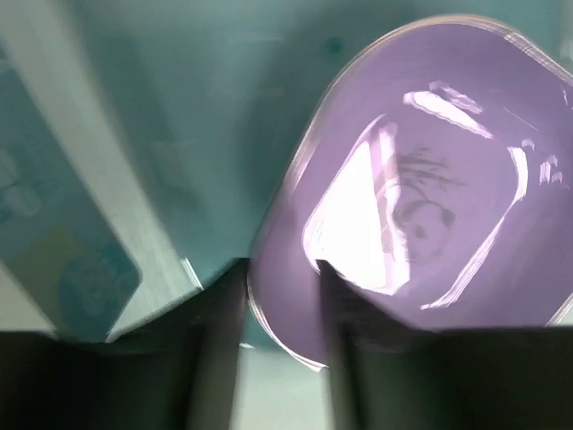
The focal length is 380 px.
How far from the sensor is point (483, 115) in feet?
0.560

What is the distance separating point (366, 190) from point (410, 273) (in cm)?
5.5

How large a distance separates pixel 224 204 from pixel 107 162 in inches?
2.02

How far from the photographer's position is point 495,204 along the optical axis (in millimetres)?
191

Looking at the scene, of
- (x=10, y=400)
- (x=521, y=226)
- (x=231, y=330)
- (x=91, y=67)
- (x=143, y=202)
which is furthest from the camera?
(x=521, y=226)

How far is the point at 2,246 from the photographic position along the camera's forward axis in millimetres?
105

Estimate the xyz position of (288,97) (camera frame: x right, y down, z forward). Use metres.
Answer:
(0.001, -0.048, 0.156)

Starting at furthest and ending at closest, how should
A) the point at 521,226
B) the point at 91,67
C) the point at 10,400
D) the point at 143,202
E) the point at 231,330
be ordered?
the point at 521,226, the point at 143,202, the point at 91,67, the point at 231,330, the point at 10,400

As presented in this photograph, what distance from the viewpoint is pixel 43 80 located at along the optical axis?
0.142 metres

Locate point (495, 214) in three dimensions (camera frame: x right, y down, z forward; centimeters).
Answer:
(11.0, 0.0, 19.3)

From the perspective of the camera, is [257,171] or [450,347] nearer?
[450,347]

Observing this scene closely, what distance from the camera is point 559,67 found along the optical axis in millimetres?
159

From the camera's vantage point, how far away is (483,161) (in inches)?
7.07

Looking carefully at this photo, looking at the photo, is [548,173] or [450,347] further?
[548,173]

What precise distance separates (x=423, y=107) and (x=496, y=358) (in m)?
0.156

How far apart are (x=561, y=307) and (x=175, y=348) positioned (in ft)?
0.740

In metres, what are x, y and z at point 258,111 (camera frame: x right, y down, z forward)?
(-0.011, -0.043, 0.157)

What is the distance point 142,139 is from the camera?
15.7 cm

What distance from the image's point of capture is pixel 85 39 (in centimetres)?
14.2

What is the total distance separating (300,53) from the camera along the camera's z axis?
0.150 m

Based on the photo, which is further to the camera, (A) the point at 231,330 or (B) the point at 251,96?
(B) the point at 251,96

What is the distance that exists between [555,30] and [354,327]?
160 millimetres

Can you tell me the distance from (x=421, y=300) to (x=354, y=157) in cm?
9.3
